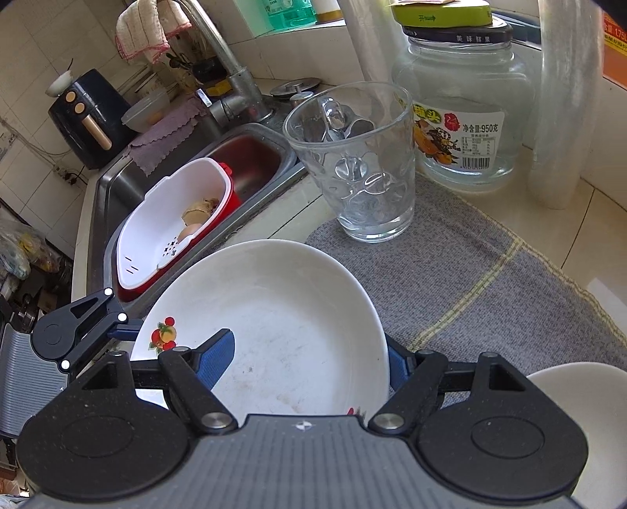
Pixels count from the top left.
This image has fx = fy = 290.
Find the distance between pixel (x=461, y=248) and the camera. Reply in plain English.
Estimated at 0.180 m.

How far back from the lens is pixel (x=483, y=269)? Reply in plain English.
Pixel (x=483, y=269) sits about 0.166 m away.

Judging by depth only, is pixel (x=251, y=155) nearer to the viewer than pixel (x=174, y=502)? (yes/no)
No

Tell me how far into the scene pixel (x=424, y=501) sits, measured from the camera. Reply in plain English.
Pixel (x=424, y=501) sits about 0.033 m away.

Compare the depth of pixel (x=216, y=220) and pixel (x=330, y=129). Which is farther? Reply in plain English.
It would be pixel (x=216, y=220).

